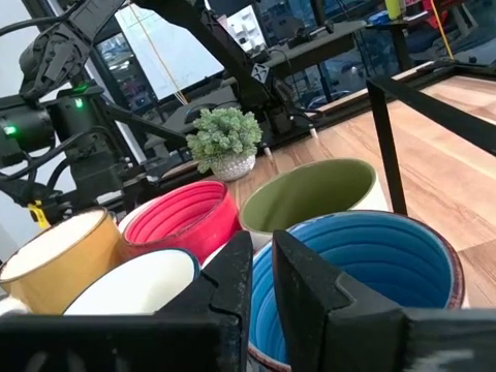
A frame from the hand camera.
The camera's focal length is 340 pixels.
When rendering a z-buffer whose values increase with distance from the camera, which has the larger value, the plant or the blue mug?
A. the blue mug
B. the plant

B.

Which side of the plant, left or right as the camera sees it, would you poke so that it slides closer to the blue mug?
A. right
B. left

B.

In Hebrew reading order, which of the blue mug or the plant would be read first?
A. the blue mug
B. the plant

A.

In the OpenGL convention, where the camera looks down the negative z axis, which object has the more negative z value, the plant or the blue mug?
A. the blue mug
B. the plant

B.

